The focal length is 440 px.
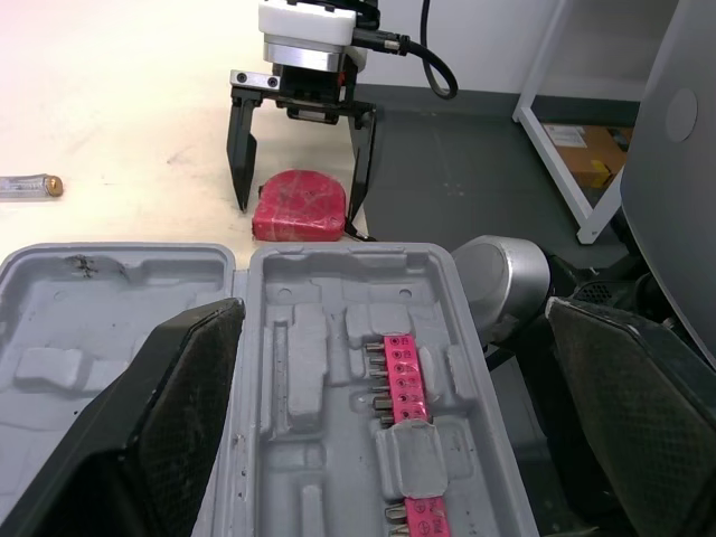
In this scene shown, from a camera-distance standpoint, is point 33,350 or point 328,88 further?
point 328,88

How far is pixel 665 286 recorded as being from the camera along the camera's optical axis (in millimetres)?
263

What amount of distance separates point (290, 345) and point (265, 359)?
14 millimetres

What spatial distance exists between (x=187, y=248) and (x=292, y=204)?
2.90 inches

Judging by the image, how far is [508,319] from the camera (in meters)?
0.36

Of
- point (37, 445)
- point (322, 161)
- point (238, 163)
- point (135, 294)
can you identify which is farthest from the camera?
point (322, 161)

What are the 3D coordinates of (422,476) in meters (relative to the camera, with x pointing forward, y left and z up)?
(0.191, -0.026, -0.090)

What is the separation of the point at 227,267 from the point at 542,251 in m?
0.26

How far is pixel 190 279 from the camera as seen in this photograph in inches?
10.00

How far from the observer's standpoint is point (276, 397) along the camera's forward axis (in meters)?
0.21

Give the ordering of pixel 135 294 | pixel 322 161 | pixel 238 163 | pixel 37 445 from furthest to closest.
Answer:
pixel 322 161
pixel 238 163
pixel 135 294
pixel 37 445

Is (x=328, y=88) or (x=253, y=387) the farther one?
(x=328, y=88)

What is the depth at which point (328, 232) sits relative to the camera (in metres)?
0.28

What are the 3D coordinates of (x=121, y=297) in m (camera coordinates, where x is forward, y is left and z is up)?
(0.243, 0.134, -0.016)

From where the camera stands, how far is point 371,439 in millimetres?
209

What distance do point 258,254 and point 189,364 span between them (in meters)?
0.18

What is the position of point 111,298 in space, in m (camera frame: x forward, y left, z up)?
(0.242, 0.139, -0.017)

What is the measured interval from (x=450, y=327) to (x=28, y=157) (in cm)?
31.9

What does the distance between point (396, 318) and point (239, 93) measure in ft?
0.55

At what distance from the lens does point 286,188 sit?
298 millimetres

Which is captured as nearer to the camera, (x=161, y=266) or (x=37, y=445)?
(x=37, y=445)

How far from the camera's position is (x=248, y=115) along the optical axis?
27.9 cm

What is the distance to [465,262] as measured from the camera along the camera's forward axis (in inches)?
15.39
